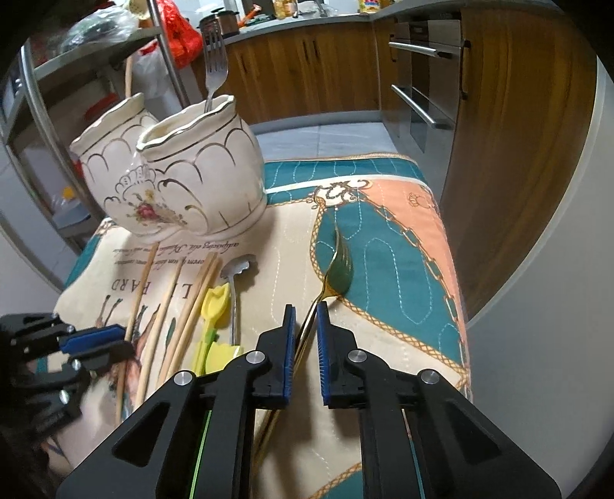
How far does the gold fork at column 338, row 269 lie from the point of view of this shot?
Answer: about 13.7 cm
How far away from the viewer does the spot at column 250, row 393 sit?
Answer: about 6.4 cm
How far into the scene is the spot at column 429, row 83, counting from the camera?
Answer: about 50.3 cm
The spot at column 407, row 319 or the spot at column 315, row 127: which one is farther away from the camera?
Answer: the spot at column 315, row 127
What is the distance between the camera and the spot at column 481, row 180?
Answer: about 38.2 cm
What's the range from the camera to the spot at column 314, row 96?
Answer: about 129.0 cm
